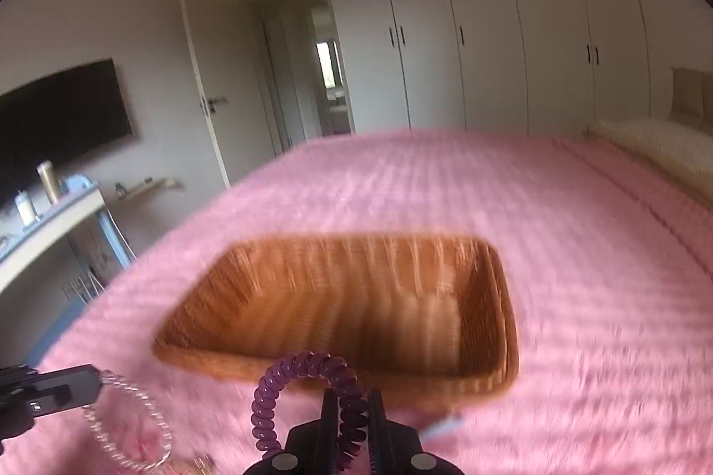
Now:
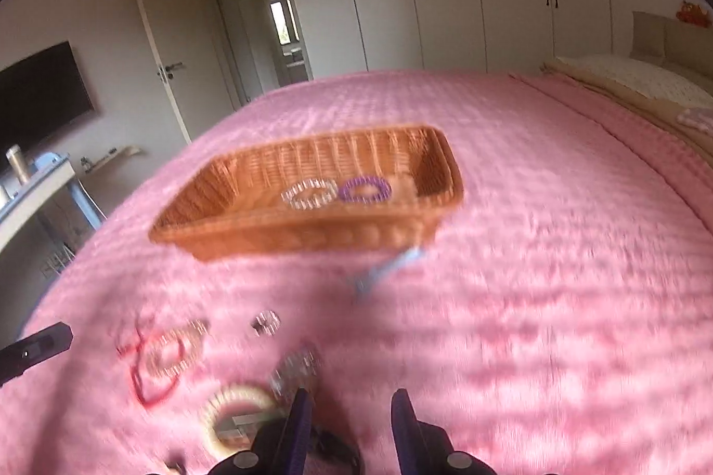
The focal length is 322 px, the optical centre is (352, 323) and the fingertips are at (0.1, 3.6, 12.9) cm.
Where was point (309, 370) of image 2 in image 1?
out of view
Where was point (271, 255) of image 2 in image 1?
[288, 391]
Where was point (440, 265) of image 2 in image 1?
[476, 437]
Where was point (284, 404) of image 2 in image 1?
out of view
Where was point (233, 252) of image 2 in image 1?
[246, 378]
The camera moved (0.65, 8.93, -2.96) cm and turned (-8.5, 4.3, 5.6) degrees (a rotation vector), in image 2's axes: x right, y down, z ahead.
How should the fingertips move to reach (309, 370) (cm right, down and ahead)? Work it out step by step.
In image 1: out of view, so can't triangulate
Depth ≈ 20.9 cm
Right of the camera = (x - centre x) * depth / focal length = (309 - 352) * 20.9 / 322 = -2.8 cm
Down from the camera = (y - centre y) * depth / focal length = (370 - 323) * 20.9 / 322 = 3.1 cm
From the fingertips = (right, down, depth) - fingertips = (-2.8, 3.1, 20.9) - (0.1, 3.6, 12.9) = (-2.9, -0.5, 8.0) cm
Would closing now pinch that exact spot? no
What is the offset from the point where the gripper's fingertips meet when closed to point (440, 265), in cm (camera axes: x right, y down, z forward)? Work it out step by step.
In image 1: (476, 437)
Lens distortion: too large to triangulate
Depth ≈ 25.4 cm
Right of the camera ≈ 7.2 cm
Down from the camera ≈ -4.8 cm
From the fingertips = (right, down, depth) - fingertips = (7.2, -4.8, 25.4) - (0.1, 3.6, 12.9) = (7.1, -8.4, 12.5) cm
Would closing now pinch that exact spot? no
